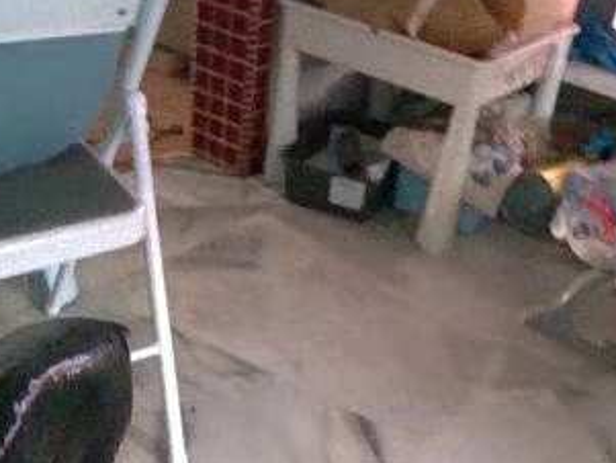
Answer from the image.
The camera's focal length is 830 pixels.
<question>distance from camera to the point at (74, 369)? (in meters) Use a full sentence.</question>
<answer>In camera coordinates, the point at (74, 369) has a depth of 0.082 m.</answer>
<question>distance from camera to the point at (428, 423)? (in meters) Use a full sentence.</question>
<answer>In camera coordinates, the point at (428, 423) has a depth of 1.236 m.</answer>
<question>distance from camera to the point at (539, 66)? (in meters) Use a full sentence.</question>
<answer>In camera coordinates, the point at (539, 66) has a depth of 1.742 m.</answer>
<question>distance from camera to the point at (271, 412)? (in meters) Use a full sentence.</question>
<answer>In camera coordinates, the point at (271, 412) has a depth of 1.224 m.</answer>
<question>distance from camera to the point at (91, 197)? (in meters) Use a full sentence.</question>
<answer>In camera coordinates, the point at (91, 197) has a depth of 0.929 m.</answer>
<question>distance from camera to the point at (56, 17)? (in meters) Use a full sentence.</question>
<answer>In camera coordinates, the point at (56, 17) has a depth of 0.802 m.</answer>
